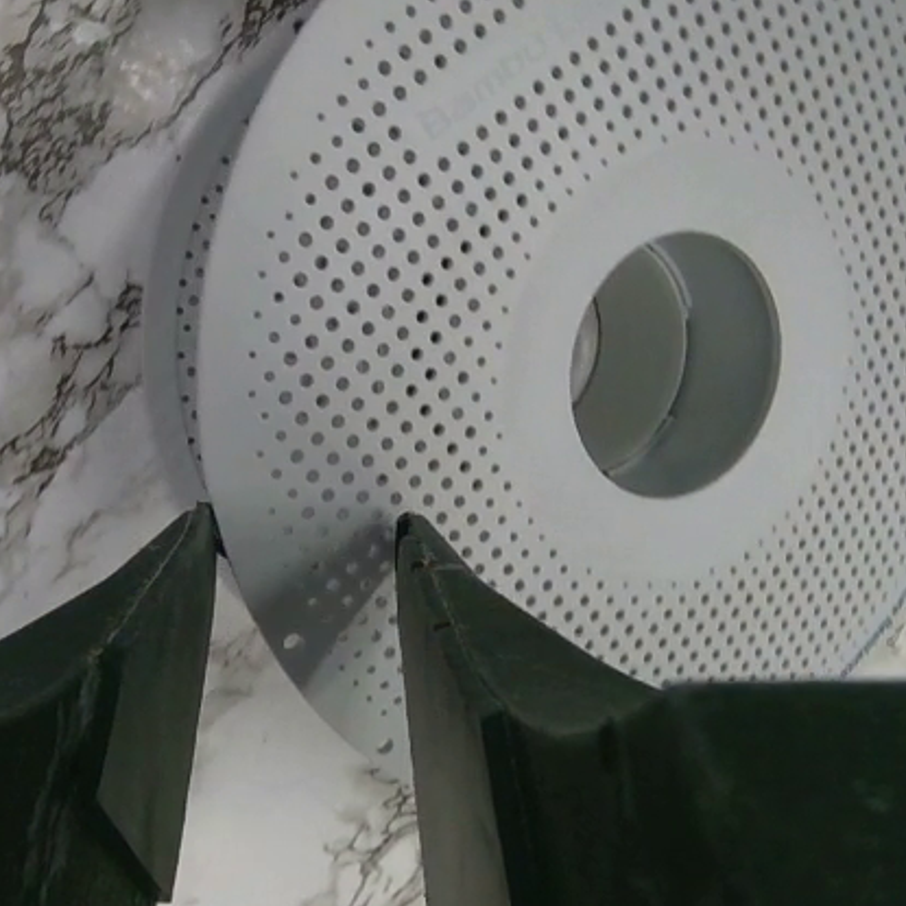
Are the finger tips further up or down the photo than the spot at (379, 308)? down
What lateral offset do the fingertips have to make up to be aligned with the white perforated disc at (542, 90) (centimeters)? right by 4.2
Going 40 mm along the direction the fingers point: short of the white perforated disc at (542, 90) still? yes
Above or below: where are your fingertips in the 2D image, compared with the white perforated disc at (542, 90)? below
